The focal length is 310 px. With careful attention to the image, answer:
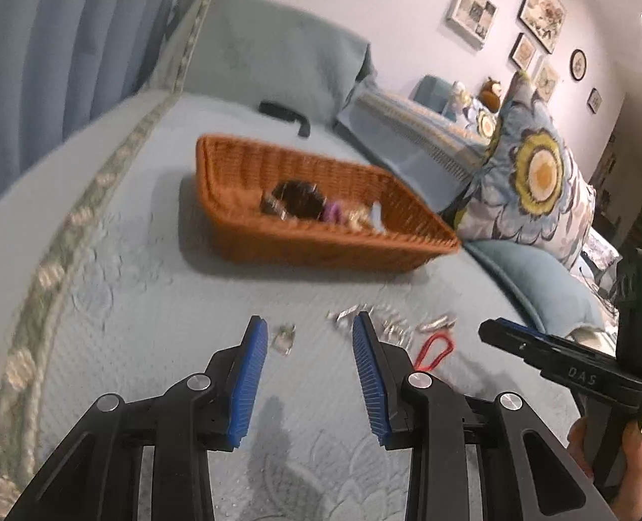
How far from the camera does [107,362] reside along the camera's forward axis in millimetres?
146

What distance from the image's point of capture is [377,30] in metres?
1.121

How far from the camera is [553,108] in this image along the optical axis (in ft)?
5.314

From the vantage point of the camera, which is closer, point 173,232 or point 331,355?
point 331,355

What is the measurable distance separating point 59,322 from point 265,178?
0.289 m

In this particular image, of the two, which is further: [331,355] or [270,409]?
[331,355]

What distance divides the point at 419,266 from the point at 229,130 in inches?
19.50

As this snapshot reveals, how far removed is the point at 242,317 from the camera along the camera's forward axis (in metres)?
0.220

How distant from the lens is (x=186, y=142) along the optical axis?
457 mm

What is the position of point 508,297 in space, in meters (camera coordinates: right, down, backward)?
(0.342, 0.070, -0.486)

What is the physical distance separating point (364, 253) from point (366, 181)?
0.188 meters

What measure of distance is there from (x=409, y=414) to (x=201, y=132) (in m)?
0.604

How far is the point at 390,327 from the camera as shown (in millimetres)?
272

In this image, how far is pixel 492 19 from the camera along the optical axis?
113.2 cm

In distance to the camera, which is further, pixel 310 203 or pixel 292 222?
pixel 310 203

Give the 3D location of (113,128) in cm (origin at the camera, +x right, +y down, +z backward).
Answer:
(-38.0, -23.9, -43.4)

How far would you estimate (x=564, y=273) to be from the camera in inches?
20.15
